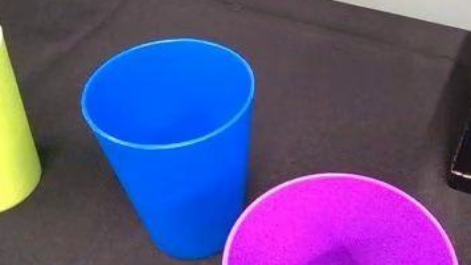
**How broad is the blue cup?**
5.5 cm

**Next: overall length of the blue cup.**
8.7 cm

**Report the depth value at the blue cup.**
23.1 cm

